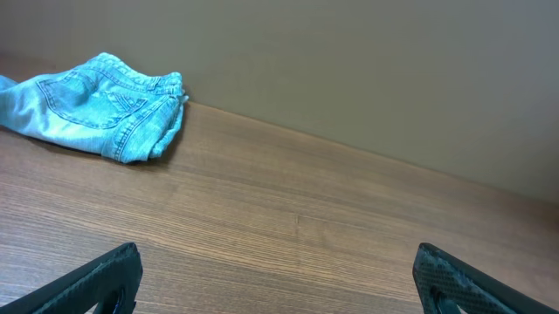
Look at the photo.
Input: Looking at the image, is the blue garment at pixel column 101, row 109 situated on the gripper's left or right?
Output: left
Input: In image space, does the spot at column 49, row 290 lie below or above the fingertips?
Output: below
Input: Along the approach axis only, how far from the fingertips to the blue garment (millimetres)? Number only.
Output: 339
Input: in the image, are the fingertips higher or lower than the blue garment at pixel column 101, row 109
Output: lower
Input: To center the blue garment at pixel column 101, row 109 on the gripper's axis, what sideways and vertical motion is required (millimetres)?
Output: 267 left, then 48 down
